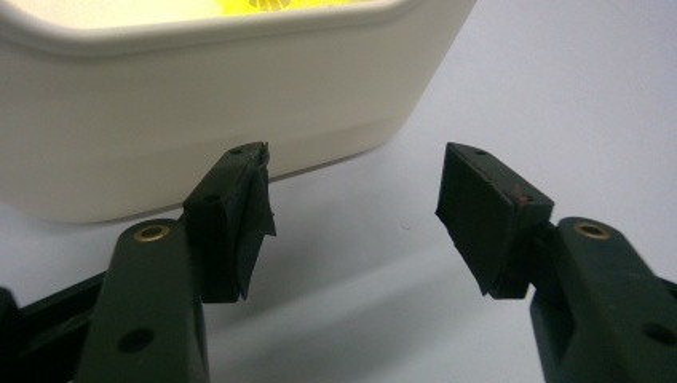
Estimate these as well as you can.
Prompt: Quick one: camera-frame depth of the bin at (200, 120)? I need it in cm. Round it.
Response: Roughly 10 cm.

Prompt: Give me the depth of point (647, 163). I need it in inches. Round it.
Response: Roughly 8 in.

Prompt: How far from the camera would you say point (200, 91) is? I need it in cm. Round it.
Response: Roughly 9 cm.

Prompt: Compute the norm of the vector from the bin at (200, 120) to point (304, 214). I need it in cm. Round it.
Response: Roughly 7 cm.

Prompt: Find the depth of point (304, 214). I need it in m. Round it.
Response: Roughly 0.15 m.

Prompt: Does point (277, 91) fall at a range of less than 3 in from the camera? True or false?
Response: False.

